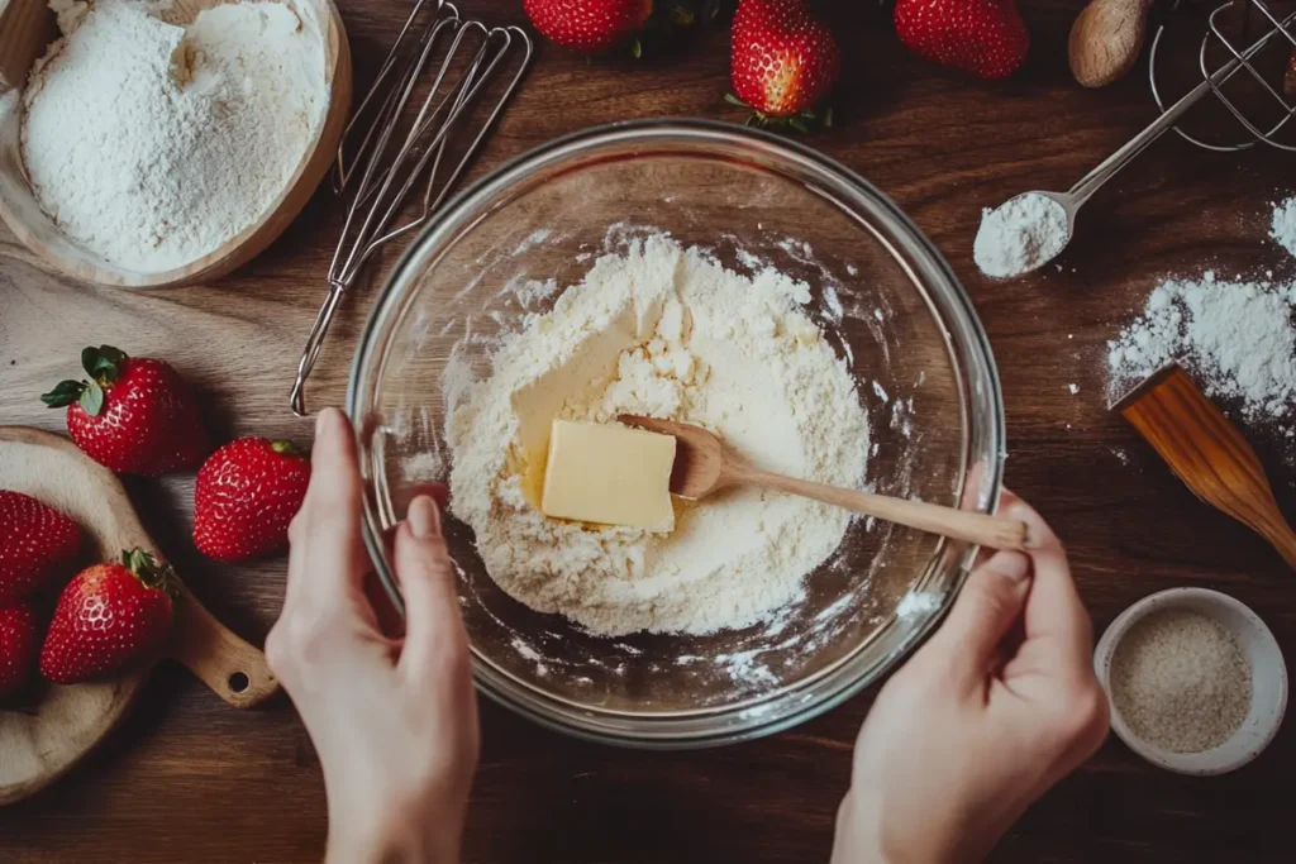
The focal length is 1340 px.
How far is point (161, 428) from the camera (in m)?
0.51
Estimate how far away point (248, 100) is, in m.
0.52
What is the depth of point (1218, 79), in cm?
52.5
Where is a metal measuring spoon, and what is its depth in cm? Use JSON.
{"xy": [1133, 151], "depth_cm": 51.8}
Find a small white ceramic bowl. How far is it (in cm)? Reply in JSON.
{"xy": [1259, 681], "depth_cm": 51.3}
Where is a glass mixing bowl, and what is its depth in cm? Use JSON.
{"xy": [747, 234], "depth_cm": 52.3}
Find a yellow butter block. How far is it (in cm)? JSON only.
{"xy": [609, 476], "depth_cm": 50.3}
